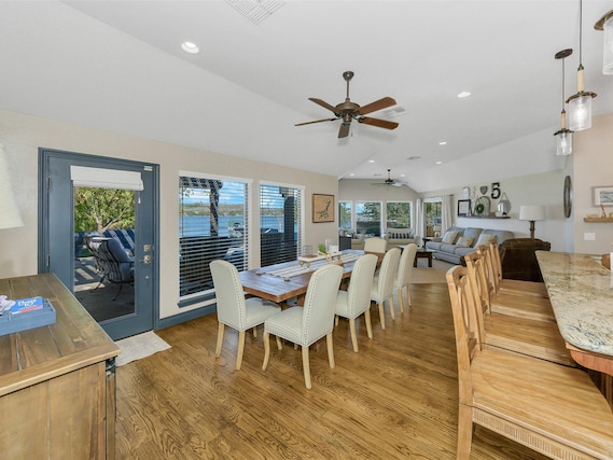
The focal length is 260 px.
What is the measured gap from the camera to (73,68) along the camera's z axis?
2.28 meters

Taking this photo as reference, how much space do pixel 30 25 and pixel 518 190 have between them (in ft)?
26.8

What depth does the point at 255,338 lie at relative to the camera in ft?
9.97

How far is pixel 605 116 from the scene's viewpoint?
11.5ft

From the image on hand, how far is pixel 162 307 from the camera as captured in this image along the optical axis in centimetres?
336

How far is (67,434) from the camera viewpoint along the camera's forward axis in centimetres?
91

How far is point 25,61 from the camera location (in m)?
2.14

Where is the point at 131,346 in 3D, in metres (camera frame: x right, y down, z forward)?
(-1.85, 1.24, 2.90)

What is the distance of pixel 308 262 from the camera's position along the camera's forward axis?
334cm

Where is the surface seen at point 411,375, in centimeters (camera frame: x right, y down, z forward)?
(92, 128, 227)

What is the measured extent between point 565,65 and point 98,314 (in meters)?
5.43

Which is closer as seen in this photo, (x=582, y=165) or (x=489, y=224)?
(x=582, y=165)

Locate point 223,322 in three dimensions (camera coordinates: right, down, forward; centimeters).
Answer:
(-79, 89, 257)

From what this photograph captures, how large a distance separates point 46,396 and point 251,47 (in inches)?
96.7

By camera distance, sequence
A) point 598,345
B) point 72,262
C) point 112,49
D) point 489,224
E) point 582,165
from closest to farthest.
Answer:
point 598,345
point 112,49
point 72,262
point 582,165
point 489,224

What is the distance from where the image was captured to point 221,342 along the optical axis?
2.65 m

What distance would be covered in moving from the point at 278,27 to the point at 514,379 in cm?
261

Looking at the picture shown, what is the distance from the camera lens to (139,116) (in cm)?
292

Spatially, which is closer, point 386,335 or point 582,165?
point 386,335

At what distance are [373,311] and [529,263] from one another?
2920mm

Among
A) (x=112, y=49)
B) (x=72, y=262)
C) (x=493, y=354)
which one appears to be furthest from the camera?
(x=72, y=262)

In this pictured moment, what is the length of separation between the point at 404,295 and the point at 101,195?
4448 mm

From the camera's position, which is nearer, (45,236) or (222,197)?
(45,236)
